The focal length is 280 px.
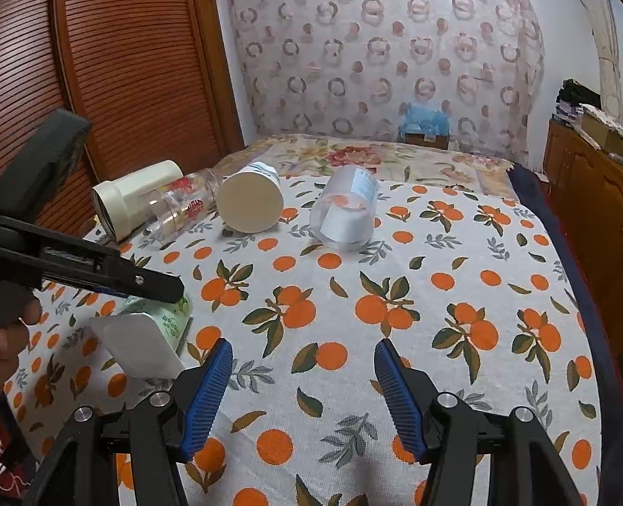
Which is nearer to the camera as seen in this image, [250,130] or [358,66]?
[358,66]

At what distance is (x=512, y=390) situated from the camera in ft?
0.431

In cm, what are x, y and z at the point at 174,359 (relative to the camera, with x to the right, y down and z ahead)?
(-9.1, 6.9, 15.9)

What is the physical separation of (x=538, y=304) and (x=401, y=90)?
2.010m

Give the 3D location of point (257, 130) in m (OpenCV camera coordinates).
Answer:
(-0.464, -1.093, 2.285)

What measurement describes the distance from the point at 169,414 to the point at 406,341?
0.512 feet

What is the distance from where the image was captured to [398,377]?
88mm

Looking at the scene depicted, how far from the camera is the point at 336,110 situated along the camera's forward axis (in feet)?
6.468

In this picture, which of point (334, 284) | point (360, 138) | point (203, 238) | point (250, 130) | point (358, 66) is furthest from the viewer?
point (250, 130)

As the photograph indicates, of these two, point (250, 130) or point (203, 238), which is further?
point (250, 130)

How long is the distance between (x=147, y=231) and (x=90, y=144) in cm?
70.4

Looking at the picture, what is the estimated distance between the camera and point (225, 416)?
0.476ft

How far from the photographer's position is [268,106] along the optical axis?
211.2 cm

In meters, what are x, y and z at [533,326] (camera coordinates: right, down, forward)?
(0.178, 0.053, 0.165)

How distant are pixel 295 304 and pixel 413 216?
0.563ft

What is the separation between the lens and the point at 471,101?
60.05 inches

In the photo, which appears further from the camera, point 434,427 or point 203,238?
point 203,238

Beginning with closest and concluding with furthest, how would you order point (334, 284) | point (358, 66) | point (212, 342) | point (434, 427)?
point (434, 427) < point (212, 342) < point (334, 284) < point (358, 66)

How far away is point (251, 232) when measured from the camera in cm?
30.2

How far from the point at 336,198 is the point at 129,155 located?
99.8 cm

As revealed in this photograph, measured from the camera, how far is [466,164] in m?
1.111

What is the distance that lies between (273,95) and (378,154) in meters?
1.325

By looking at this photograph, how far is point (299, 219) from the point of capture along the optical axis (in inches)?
12.43
